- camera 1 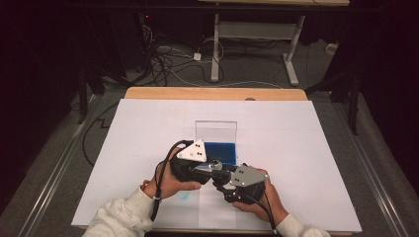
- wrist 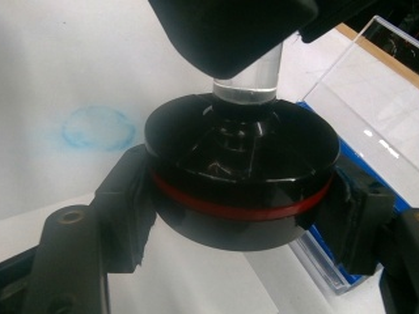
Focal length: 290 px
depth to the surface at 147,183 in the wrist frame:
3 inches
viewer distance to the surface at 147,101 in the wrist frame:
9 inches
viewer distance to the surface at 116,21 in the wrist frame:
12 inches
